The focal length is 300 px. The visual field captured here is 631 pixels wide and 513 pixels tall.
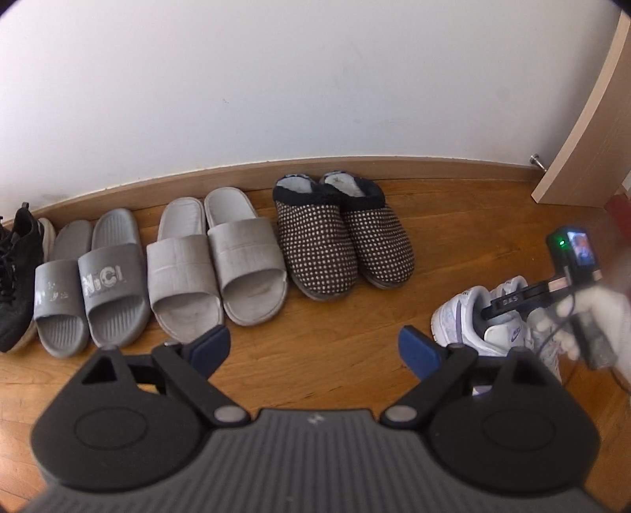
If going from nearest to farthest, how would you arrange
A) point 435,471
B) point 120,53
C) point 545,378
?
1. point 435,471
2. point 545,378
3. point 120,53

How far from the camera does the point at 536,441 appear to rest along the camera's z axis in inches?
1.62

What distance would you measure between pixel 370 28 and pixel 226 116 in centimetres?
26.5

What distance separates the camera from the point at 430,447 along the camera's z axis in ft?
0.160

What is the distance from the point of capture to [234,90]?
0.367 m

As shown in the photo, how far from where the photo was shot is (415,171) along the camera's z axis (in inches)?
24.00

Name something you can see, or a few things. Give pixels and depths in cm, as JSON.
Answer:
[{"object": "beige slides", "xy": [217, 261], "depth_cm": 34.8}, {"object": "dotted slippers", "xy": [343, 233], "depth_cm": 40.6}]

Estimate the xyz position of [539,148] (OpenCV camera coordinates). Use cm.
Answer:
(66.8, -34.1, 64.2)

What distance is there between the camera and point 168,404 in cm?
5.9

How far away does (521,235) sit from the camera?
593 millimetres

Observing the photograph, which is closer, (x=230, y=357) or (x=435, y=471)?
(x=435, y=471)

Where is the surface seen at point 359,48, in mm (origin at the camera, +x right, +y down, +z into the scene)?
(64, -329, 360)

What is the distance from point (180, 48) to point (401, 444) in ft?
1.481

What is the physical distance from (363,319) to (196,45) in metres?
0.453

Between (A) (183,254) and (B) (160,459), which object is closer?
(B) (160,459)

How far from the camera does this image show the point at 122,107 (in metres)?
0.315

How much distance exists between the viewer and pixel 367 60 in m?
0.381

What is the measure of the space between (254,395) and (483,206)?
2.125 feet
